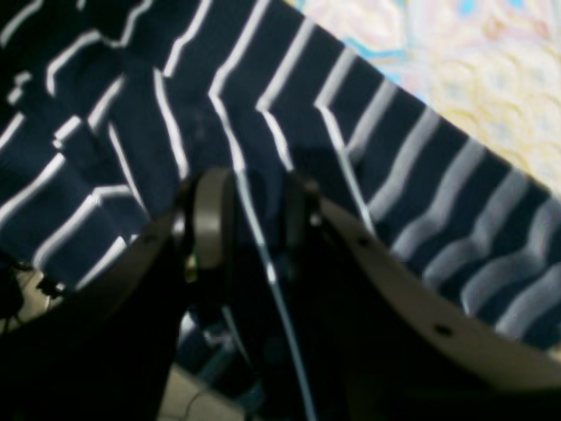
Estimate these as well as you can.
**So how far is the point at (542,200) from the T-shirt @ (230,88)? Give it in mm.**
184 millimeters

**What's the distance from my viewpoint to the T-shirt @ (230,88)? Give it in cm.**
16.9 centimeters

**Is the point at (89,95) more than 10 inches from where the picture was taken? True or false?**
false

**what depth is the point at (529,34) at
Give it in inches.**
7.8 inches

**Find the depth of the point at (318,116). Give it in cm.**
17.3 centimeters

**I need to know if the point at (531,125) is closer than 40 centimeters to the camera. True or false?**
true

